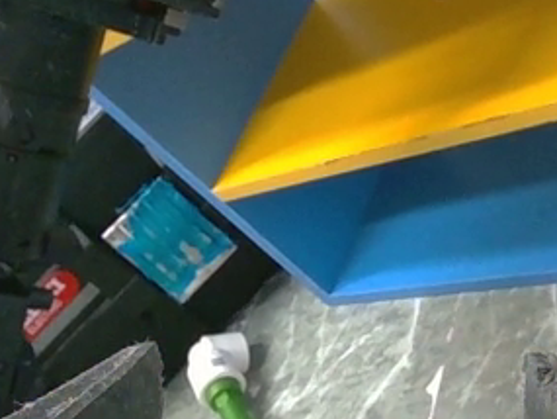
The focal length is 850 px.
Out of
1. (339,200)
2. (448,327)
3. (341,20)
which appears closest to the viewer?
(448,327)

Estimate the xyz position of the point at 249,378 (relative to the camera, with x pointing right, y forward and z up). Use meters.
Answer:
(-0.022, 0.681, -0.136)

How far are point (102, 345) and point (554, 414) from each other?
61.2 centimetres

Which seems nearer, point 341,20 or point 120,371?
point 120,371

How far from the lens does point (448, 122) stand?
0.448 metres

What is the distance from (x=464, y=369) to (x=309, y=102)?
20.4cm

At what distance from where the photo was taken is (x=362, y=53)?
22.53 inches

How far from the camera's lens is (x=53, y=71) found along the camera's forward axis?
1.148ft

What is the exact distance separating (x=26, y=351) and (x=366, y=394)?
0.878 ft

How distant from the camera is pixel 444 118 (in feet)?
1.489

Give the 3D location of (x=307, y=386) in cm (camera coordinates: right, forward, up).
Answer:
(2.3, 62.3, -13.1)

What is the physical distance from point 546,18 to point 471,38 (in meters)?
0.052

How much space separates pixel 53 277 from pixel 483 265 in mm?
332

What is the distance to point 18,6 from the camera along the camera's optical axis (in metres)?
0.333

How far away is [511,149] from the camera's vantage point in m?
0.621

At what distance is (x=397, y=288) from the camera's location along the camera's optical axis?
0.608 m

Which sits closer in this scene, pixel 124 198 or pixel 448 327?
pixel 448 327

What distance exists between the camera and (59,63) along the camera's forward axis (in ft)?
1.146

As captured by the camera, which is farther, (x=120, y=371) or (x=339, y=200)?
(x=339, y=200)

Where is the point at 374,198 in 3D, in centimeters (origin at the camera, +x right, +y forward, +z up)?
(8.1, 70.1, 0.8)

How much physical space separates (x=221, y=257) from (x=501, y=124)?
31.7 cm

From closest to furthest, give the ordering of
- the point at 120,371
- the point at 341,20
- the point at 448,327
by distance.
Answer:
the point at 120,371, the point at 448,327, the point at 341,20

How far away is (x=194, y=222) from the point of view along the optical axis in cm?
67.1
